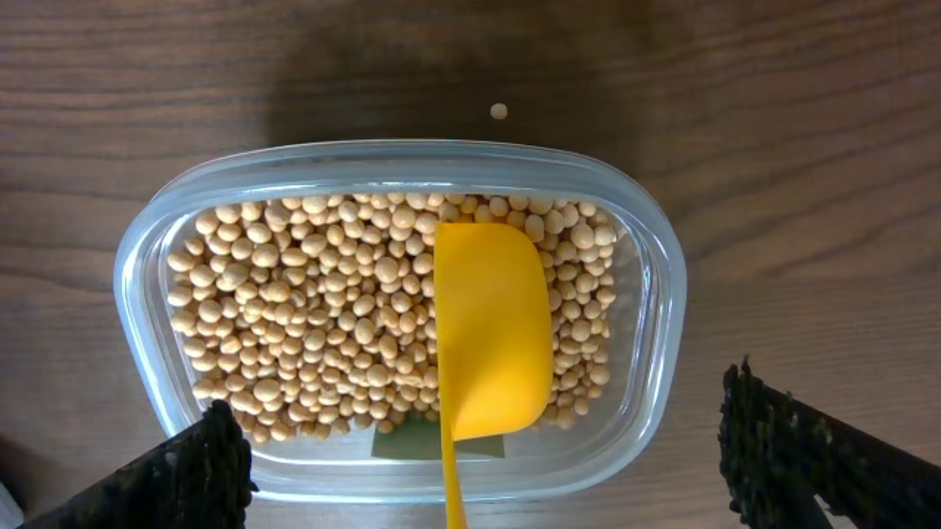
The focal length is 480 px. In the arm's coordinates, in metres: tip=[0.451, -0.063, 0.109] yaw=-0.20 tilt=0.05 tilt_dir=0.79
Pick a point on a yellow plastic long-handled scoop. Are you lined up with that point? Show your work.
Yellow plastic long-handled scoop: pixel (491, 296)
Where the gripper would land: (462, 337)
Gap right in the picture ≈ 0.008 m
Gap up in the picture ≈ 0.010 m
Picture right, in the arm's axes = (cos(yaw), sin(yaw)) = (cos(-0.20), sin(-0.20)) = (0.980, -0.199)
Picture up, in the arm's axes = (-sin(yaw), cos(yaw)) = (0.199, 0.980)
Move = gap right × picture right + gap up × picture up = 0.008 × (0.980, -0.199) + 0.010 × (0.199, 0.980) = (0.010, 0.008) m
Goal = tip + move = (0.451, -0.063) + (0.010, 0.008) = (0.461, -0.055) m
Distance to move = √(0.010² + 0.008²) = 0.013 m
Lined up (within 0.02 m)? 0.013 < 0.02, so yes
